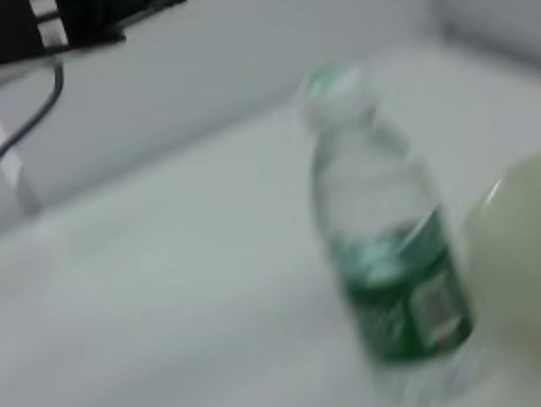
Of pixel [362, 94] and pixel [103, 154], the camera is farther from pixel [103, 154].
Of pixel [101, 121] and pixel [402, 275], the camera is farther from pixel [101, 121].
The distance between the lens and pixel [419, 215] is 21 inches.
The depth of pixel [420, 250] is 21 inches.
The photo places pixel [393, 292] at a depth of 21 inches.
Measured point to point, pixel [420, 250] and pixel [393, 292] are 1 inch apart.
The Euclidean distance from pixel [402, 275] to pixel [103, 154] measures 18 inches.
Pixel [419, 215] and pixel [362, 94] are 3 inches apart.
